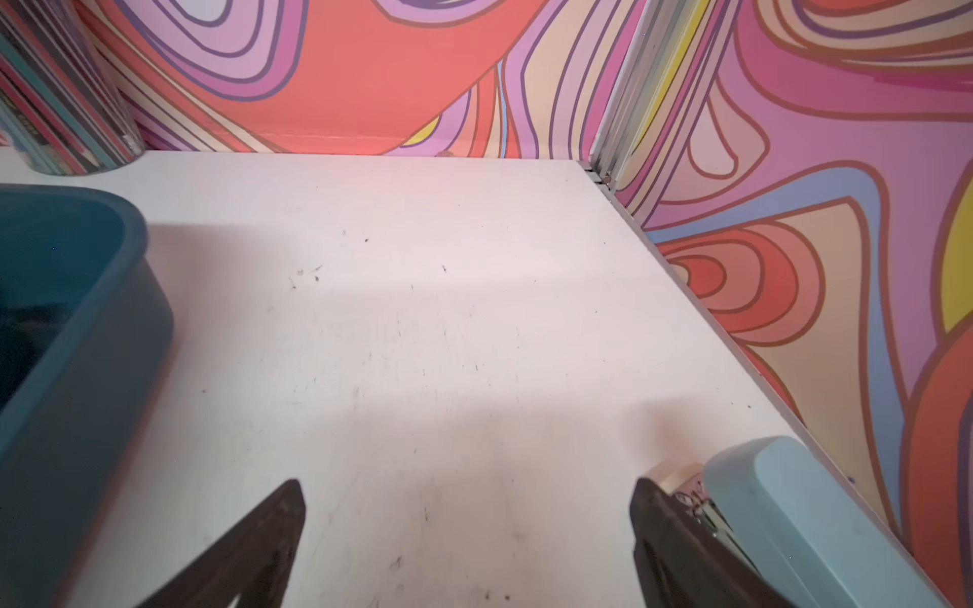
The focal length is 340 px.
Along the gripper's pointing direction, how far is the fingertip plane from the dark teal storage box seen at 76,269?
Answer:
Still 11.5cm.
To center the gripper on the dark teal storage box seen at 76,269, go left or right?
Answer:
Easy: left.
